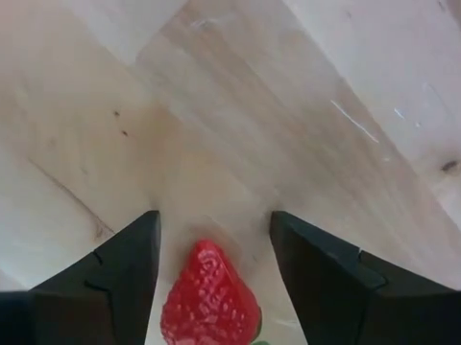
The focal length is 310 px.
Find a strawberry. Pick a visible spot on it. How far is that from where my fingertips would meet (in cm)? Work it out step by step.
Where the fingertips would meet: pixel (225, 224), depth ≈ 10.9 cm
Strawberry: pixel (209, 305), depth ≈ 9.5 cm
Forward = object depth - fingertip depth = 9.5 - 10.9 = -1.4 cm
Right of the fingertips ≈ -0.6 cm
Down from the fingertips ≈ 2.2 cm
Distance = √(forward² + right² + down²) = √((-1.4)² + (-0.6)² + 2.2²) = 2.7 cm
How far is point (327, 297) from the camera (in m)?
0.074
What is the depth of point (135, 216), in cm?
10.5
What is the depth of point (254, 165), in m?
0.099
